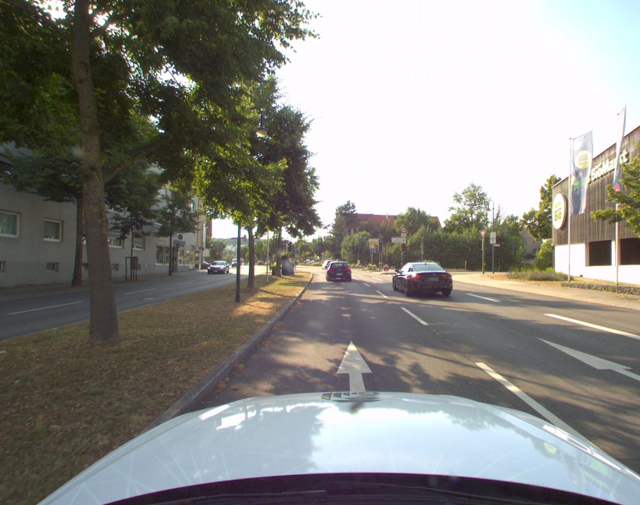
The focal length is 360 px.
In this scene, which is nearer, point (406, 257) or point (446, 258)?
point (446, 258)

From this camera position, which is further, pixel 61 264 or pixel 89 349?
pixel 61 264

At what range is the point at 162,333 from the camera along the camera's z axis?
6965 millimetres

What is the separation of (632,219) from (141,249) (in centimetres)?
3498

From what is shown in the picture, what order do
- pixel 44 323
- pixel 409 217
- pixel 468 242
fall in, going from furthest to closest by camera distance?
pixel 409 217, pixel 468 242, pixel 44 323

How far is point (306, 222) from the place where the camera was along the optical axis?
27.6 meters

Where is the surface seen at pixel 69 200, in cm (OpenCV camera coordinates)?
(-1578, -321, 2390)

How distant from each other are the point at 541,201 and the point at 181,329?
127 feet

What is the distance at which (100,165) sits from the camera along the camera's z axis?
19.3ft

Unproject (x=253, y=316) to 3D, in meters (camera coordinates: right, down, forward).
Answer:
(-1.67, 1.64, 9.28)

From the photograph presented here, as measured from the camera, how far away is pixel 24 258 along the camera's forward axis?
20442 mm

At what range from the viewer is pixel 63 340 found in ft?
21.7

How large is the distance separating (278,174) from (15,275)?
18498 mm

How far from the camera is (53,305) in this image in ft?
44.1

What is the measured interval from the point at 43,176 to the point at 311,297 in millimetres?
13654

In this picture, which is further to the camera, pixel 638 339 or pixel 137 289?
pixel 137 289

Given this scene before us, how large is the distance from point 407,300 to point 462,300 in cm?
200

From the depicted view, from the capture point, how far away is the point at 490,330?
728 cm

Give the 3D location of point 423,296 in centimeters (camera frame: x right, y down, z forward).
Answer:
(424, 177, 1405)

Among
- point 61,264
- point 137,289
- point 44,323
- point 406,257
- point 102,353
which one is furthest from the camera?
point 406,257

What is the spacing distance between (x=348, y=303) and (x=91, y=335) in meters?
7.60

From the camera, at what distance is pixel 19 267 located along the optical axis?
2021 centimetres

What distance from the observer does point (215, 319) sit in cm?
899
